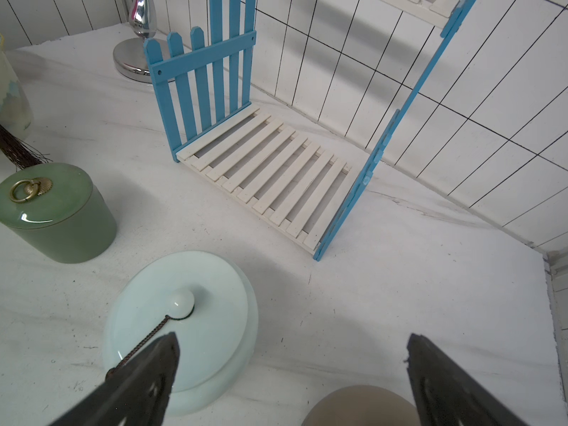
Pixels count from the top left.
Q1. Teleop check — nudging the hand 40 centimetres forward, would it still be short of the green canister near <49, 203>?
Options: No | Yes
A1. No

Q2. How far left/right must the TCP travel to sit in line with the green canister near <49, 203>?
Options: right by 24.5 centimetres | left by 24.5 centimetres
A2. left by 24.5 centimetres

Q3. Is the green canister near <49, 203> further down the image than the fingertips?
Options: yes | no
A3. no

